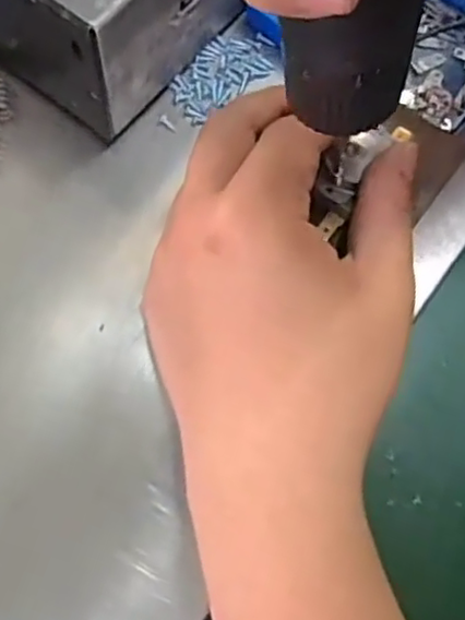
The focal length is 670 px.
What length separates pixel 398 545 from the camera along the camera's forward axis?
0.903ft

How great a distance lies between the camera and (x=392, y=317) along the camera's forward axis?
0.706ft

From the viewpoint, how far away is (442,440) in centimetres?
28.9

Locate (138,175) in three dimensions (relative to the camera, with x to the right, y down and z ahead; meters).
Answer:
(-0.053, -0.075, 0.358)

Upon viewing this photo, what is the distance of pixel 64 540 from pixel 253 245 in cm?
40.4

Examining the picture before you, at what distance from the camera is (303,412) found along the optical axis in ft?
0.658

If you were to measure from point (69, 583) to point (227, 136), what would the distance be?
40.0cm

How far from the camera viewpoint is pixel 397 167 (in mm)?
243

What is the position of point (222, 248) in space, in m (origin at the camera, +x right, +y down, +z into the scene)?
(-0.004, -0.020, 0.203)

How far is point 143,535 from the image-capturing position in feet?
1.814

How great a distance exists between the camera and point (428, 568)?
27.5 centimetres

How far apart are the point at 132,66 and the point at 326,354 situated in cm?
13.7

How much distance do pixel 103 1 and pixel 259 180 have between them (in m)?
0.085

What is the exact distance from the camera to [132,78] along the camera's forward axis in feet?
0.856

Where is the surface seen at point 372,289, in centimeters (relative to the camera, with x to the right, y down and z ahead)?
(4.3, -0.8, 21.9)

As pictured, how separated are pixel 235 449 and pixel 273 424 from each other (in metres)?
0.014

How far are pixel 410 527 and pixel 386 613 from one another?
6.5cm

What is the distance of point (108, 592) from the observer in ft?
1.705
